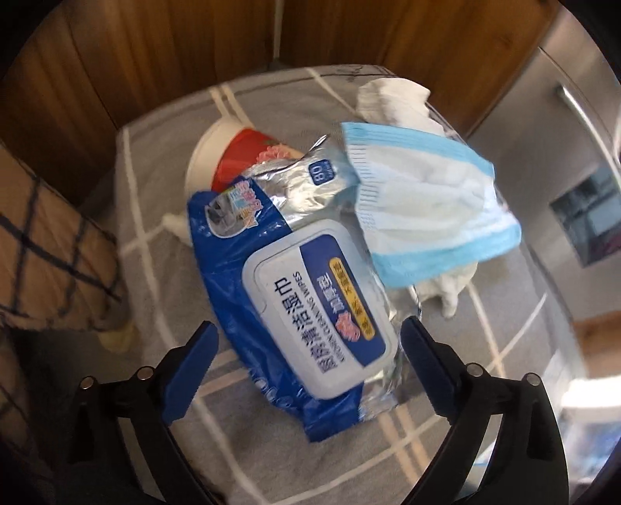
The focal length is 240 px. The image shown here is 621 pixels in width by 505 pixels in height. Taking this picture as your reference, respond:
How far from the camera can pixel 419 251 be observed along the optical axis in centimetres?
12.9

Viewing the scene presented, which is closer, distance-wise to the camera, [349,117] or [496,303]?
[496,303]

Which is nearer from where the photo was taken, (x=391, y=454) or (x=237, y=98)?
(x=391, y=454)

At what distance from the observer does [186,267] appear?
0.529 ft

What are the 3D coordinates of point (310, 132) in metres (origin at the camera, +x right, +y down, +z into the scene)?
(-0.001, -0.122, 0.213)

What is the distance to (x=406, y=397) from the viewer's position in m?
0.150

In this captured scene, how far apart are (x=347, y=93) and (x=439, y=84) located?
0.673 feet

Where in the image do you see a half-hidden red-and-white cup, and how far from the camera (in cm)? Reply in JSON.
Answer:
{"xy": [229, 155], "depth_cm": 12.7}

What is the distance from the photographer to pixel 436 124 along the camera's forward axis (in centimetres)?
17.5

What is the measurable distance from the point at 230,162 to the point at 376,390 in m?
0.168

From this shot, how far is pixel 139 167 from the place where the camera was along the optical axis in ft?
0.595

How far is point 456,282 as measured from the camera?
0.165 m

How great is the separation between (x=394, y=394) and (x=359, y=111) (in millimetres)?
263

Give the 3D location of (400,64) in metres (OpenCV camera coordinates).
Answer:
(0.160, -0.344, 0.302)

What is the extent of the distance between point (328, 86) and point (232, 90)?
0.116 metres

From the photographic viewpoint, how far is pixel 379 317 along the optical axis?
12.9cm

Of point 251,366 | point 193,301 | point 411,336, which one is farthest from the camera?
point 193,301

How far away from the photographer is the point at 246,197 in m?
0.115
